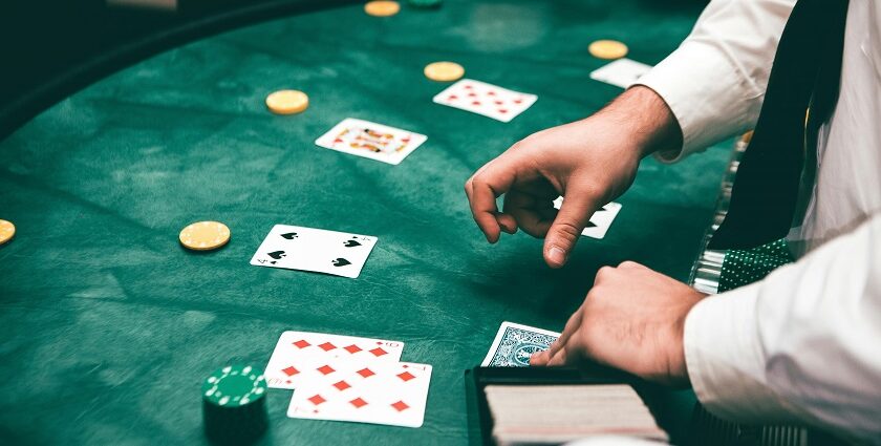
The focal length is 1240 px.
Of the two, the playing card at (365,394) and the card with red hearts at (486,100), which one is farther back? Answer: The card with red hearts is further.
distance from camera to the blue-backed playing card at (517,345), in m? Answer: 0.788 m, roughly.
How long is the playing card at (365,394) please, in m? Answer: 0.082 m.
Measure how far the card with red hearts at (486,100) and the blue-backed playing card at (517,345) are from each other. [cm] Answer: Around 39.7 cm, point to point.
